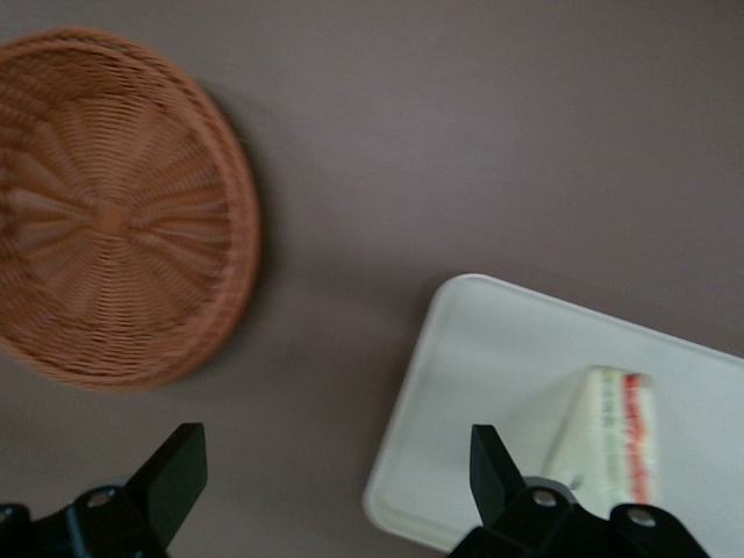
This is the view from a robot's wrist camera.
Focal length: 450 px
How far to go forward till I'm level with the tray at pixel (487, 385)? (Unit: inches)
Looks like 9.1 in.
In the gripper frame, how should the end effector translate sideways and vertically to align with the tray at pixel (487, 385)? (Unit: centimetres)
The gripper should go 11.5 cm right and 7.7 cm down.
